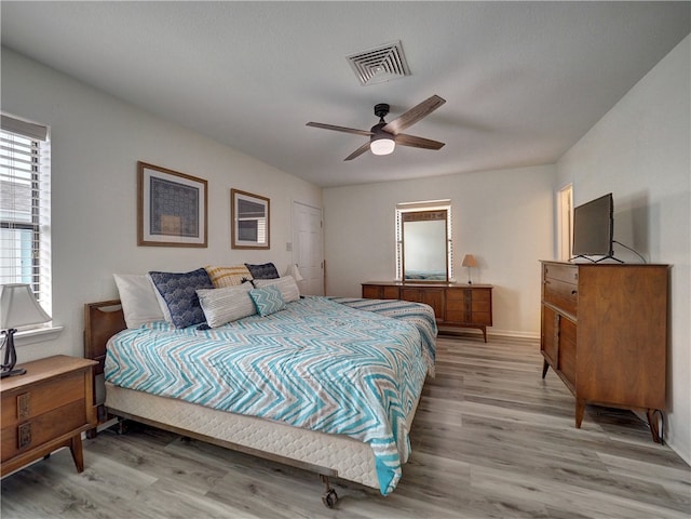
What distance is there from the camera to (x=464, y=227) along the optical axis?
480cm

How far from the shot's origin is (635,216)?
2348mm

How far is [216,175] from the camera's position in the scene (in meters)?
3.37

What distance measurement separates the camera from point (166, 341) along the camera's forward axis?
199 cm

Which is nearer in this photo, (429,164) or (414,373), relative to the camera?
(414,373)

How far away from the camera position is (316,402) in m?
1.54

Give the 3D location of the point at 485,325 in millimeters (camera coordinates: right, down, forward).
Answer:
(1979, 940, 4305)

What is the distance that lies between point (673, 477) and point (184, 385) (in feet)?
9.39

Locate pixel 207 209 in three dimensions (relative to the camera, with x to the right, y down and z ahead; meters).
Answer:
(-1.47, -0.54, 3.25)

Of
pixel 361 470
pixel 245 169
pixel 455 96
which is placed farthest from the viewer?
pixel 245 169

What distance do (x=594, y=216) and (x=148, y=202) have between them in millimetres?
3780

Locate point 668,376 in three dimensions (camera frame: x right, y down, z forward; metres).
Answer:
(2.12, 0.77, 1.99)

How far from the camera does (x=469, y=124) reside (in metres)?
2.98

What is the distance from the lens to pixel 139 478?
1.76 m

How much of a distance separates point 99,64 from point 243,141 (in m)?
1.44

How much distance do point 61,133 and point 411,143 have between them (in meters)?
2.61

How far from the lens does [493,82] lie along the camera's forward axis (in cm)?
225

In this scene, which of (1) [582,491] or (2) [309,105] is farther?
(2) [309,105]

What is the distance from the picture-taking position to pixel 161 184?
276 centimetres

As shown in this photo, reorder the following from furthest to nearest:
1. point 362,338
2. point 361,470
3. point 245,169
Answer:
point 245,169, point 362,338, point 361,470

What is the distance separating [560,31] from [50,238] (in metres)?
3.42

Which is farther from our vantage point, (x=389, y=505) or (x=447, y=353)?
(x=447, y=353)

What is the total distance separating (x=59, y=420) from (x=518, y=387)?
344 cm
